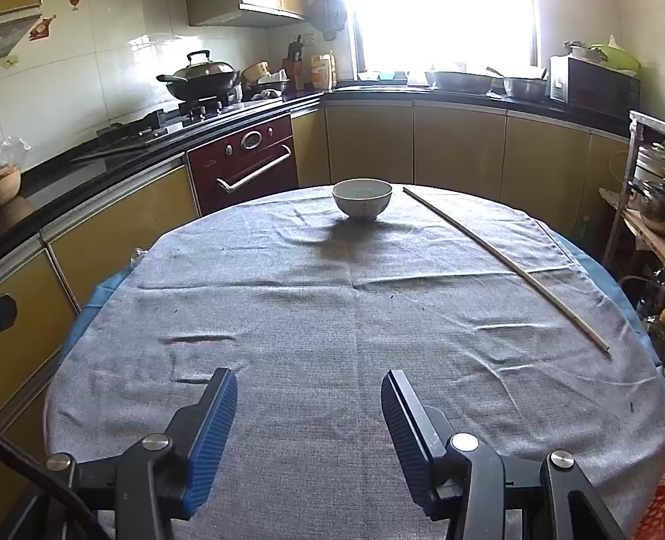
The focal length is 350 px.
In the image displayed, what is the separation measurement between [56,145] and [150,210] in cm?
62.0

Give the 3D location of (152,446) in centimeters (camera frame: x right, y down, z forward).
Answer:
(-4.5, 4.4, 7.0)

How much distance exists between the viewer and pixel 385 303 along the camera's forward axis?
446mm

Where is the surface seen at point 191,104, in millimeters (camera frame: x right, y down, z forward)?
(-530, -649, 1145)

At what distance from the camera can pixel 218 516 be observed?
220mm

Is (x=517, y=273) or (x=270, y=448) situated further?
(x=517, y=273)

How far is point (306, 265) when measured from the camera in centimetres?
53.1

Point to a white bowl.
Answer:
(362, 199)

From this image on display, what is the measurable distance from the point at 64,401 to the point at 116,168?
19.45 inches

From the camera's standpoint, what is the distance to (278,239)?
61.6 cm

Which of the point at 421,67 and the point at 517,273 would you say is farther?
the point at 421,67

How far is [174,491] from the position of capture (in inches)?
2.43

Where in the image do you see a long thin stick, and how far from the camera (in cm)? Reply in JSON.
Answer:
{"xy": [503, 259], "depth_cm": 51.2}

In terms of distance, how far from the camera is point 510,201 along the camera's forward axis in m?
1.451

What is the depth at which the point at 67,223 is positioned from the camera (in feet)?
1.682

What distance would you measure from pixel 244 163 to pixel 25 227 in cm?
71.0

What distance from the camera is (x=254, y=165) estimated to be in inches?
42.43

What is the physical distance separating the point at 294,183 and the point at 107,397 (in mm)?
1160

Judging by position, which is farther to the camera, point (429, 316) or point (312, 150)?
point (312, 150)
